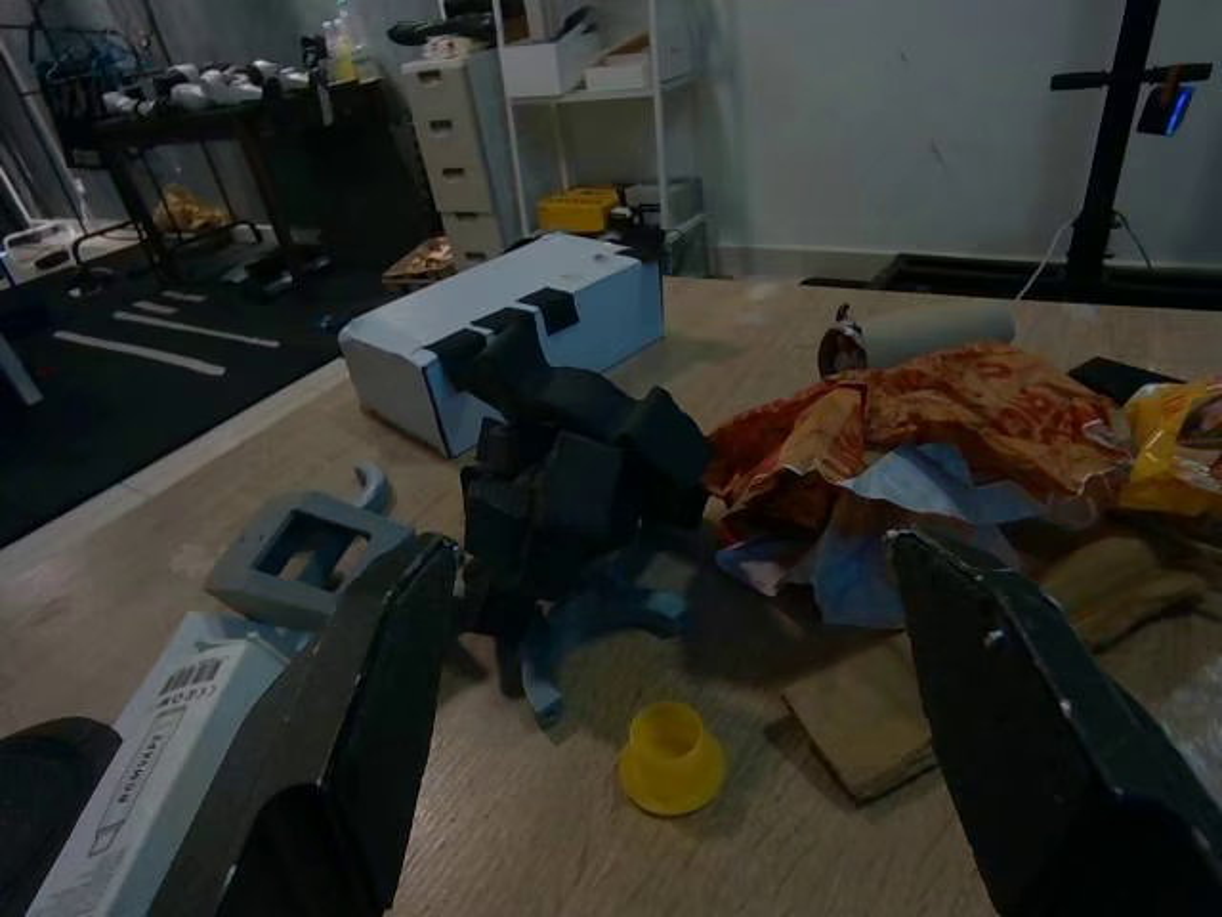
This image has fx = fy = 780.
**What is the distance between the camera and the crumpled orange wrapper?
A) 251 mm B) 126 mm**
A

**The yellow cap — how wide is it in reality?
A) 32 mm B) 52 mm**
A

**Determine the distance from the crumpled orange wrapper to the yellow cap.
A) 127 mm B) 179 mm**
A

